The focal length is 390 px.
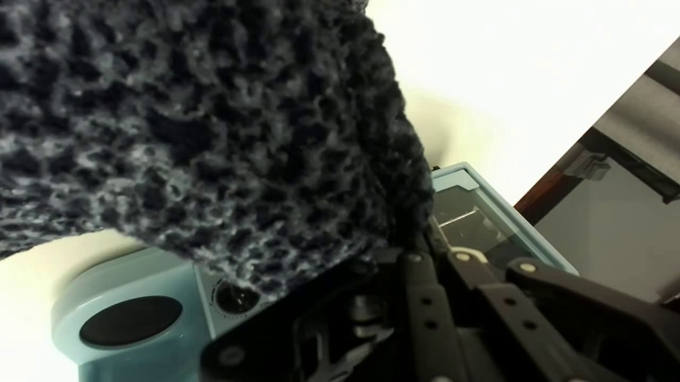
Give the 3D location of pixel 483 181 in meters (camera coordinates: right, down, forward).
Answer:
(0.159, -0.011, 0.433)

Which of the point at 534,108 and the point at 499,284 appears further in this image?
the point at 534,108

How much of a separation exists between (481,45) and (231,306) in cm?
32.5

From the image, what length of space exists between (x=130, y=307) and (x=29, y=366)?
0.18 meters

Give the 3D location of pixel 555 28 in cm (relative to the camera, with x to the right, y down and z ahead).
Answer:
(22.1, -16.8, 40.2)

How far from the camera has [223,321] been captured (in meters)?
0.30

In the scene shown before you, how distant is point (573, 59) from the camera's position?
1.497 ft

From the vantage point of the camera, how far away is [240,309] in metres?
0.31

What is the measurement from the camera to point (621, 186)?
230.6cm

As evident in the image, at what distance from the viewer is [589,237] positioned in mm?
2512

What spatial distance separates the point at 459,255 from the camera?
0.423ft

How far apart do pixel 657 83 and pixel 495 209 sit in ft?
5.10

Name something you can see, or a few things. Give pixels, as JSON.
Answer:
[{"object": "towel", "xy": [212, 122]}]

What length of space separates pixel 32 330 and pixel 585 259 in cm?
290.9

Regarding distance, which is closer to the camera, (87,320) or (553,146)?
(87,320)

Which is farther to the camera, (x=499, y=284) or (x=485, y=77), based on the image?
(x=485, y=77)

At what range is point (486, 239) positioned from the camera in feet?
1.26

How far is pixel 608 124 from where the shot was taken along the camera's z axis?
166.9 centimetres
